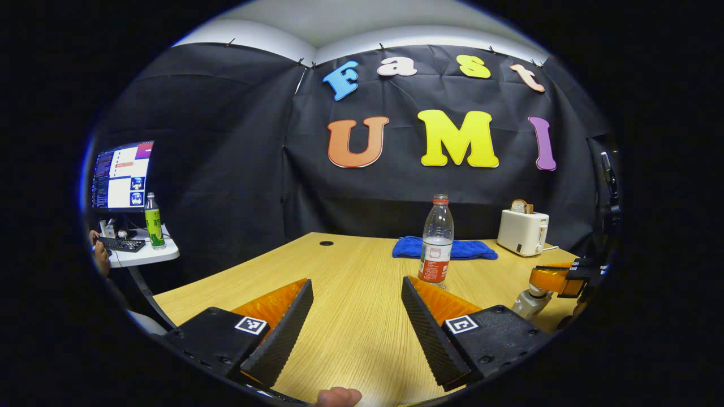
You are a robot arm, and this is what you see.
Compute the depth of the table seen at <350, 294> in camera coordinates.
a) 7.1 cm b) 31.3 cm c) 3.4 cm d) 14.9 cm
b) 31.3 cm

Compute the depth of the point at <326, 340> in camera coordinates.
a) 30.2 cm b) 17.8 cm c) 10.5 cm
b) 17.8 cm

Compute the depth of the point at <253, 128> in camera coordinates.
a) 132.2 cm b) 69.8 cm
b) 69.8 cm

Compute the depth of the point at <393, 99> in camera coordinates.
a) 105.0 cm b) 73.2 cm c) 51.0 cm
b) 73.2 cm

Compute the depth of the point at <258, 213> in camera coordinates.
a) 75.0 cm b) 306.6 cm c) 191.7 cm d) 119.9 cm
a) 75.0 cm

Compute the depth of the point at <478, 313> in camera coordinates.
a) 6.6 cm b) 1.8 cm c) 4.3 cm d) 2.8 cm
a) 6.6 cm

